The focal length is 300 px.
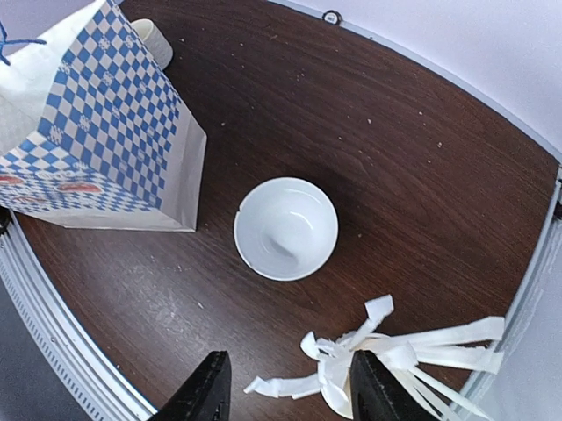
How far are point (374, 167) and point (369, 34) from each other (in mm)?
284

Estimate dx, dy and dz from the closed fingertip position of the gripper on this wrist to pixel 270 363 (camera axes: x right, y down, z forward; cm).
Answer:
(-2.2, 14.6, 25.8)

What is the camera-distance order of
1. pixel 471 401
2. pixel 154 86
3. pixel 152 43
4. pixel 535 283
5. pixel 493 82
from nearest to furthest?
1. pixel 154 86
2. pixel 471 401
3. pixel 535 283
4. pixel 493 82
5. pixel 152 43

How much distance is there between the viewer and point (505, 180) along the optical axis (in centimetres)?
37.2

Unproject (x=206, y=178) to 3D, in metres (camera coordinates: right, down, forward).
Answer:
(-0.116, -0.044, 0.428)

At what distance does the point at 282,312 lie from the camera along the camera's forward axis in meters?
0.37

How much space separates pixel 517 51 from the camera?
310 millimetres

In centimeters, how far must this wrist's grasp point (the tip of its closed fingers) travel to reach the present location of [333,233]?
24.3

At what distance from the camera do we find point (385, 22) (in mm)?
445

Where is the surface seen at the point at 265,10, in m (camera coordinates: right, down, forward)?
(-0.041, -0.406, 0.516)

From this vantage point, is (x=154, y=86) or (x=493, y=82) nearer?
(x=154, y=86)

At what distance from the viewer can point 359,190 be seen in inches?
15.58

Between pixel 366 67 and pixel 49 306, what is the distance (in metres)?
0.70

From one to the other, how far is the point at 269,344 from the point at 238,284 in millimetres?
89

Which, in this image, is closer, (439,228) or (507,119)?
(439,228)

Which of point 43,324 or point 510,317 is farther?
point 43,324

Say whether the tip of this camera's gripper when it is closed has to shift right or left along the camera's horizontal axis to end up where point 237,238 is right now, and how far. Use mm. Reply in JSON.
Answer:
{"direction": "left", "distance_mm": 56}

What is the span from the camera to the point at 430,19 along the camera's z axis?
0.38 metres

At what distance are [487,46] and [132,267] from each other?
0.65 m

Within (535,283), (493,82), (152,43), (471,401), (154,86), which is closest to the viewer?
(154,86)

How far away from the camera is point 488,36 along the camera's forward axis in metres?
0.33

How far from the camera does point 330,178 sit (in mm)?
405

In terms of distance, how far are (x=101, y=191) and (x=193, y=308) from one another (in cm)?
20.6

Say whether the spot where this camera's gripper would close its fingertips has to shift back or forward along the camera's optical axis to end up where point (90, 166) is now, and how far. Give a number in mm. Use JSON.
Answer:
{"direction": "forward", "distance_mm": 107}

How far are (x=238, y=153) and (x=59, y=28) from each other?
0.975 ft

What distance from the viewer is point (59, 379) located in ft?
1.20

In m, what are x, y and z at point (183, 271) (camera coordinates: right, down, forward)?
(-0.144, 0.088, 0.396)
